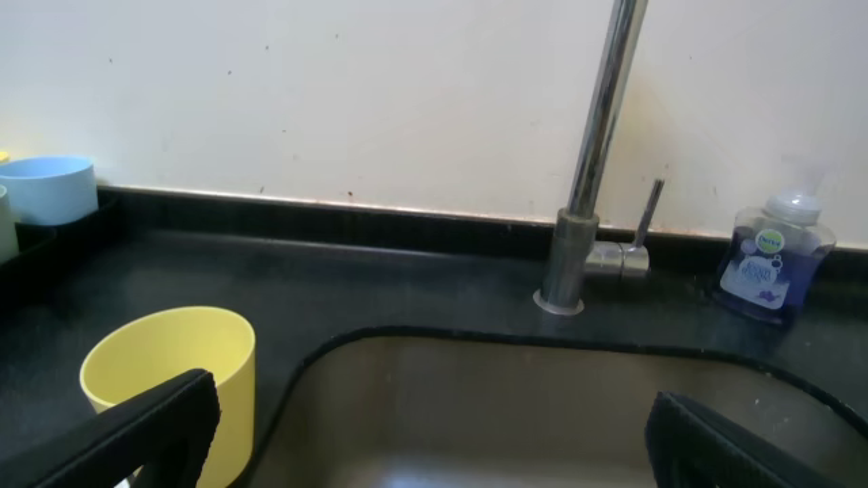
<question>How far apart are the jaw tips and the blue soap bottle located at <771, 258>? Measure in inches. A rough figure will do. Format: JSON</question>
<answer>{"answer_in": 17}</answer>
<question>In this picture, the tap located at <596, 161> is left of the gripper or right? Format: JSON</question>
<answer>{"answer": "right"}</answer>
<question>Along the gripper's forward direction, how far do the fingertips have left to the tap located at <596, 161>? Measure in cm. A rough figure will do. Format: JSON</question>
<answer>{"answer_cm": 28}</answer>
